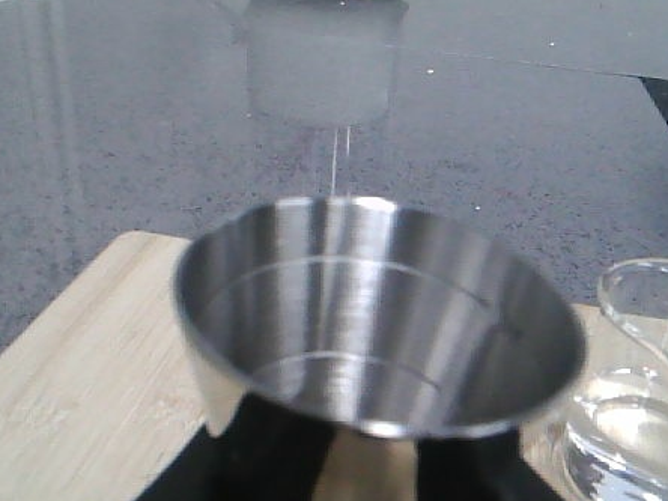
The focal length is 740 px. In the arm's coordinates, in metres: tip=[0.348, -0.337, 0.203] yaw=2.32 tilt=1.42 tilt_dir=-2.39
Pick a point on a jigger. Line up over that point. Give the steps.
Jigger: pixel (367, 336)
Where the gripper would land: (347, 458)
Gap right in the image ≈ 0.002 m
Gap up in the image ≈ 0.013 m
Image right, in the arm's axes = (cos(yaw), sin(yaw)) = (cos(2.32), sin(2.32)) = (-0.681, 0.732)
Image up, in the arm's axes = (-sin(yaw), cos(yaw)) = (-0.732, -0.681)
Move = gap right × image right + gap up × image up = 0.002 × (-0.681, 0.732) + 0.013 × (-0.732, -0.681) = (-0.011, -0.007) m
New position = tip + move = (0.348, -0.337) + (-0.011, -0.007) = (0.337, -0.344) m
Length of the move = √((-0.011)² + (-0.007)²) = 0.013 m
Lined up before the move (within 0.02 m)? 0.013 < 0.02, so yes
